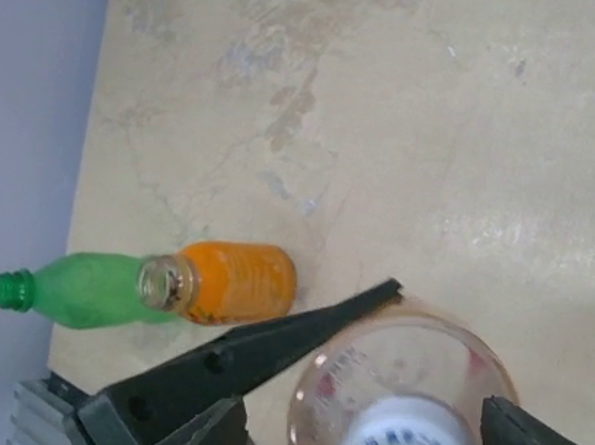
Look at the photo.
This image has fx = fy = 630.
If a finger tracing straight across the picture must touch the green bottle located at <82, 291> before the small orange bottle located at <227, 282>, does it start from the left or right?
=> Left
If only the left half of the picture were kept, would the dark green cap located at <13, 282> be cropped out?
=> No
If I add a logo on one half, which half makes it overlap the green bottle located at <82, 291>, left or right?
=> Left
